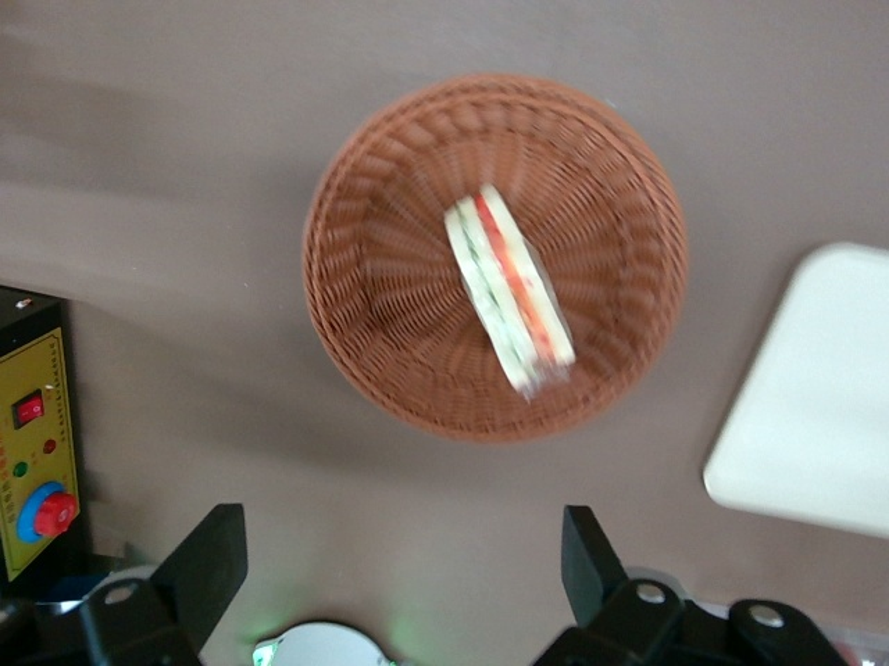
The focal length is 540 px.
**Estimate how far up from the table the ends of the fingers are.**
0.325 m.

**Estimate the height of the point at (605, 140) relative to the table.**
0.054 m.

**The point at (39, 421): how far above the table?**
0.055 m.

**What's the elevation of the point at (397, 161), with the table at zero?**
0.020 m.

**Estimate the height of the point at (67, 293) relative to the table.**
0.000 m.

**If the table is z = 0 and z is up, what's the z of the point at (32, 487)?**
0.072 m.

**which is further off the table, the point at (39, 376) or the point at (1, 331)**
The point at (1, 331).

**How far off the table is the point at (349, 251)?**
0.023 m.

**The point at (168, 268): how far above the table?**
0.000 m.

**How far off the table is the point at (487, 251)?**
0.074 m.

